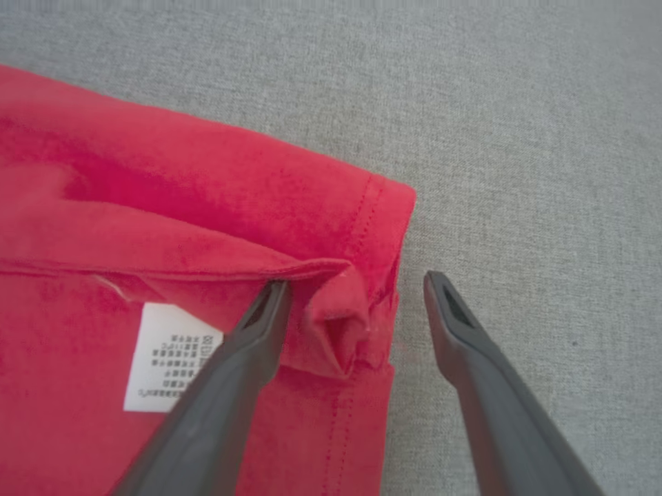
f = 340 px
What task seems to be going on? Handling or folding red fabric
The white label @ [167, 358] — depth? Its depth is about 0.108 m.
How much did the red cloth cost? The photo can't show what the red cloth cost.
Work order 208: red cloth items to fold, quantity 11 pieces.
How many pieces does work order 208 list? Work order 208 lists 11 pieces.
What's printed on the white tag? Rows of small dark characters
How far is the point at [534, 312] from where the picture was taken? Around 0.131 m.
